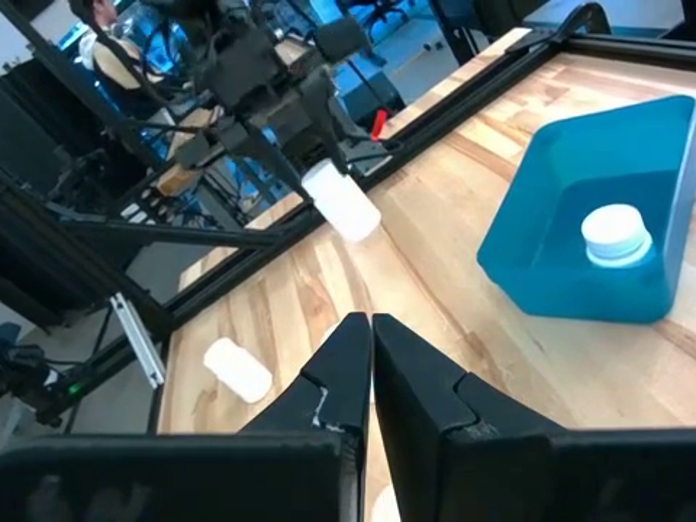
Along the viewing direction, how far away is the spot at pixel (x=470, y=22), in cm? Just the number.
Answer:
124.0
Is the spot at pixel (x=654, y=148) less than 24 centimetres out from the lens? Write 1 for yes and 0 for no.
Answer:
0
Tell me the distance from the viewpoint to the spot at pixel (x=148, y=296). Answer in cm. Just the number.
Answer:
72.4
What is the distance between the spot at pixel (x=244, y=121) and the spot at pixel (x=21, y=141), measured point to point, in cm? Just the number.
Answer:
365.1
Of the two, the spot at pixel (x=13, y=116) and the spot at pixel (x=590, y=358), which one is farther back?
Answer:
spot at pixel (x=13, y=116)
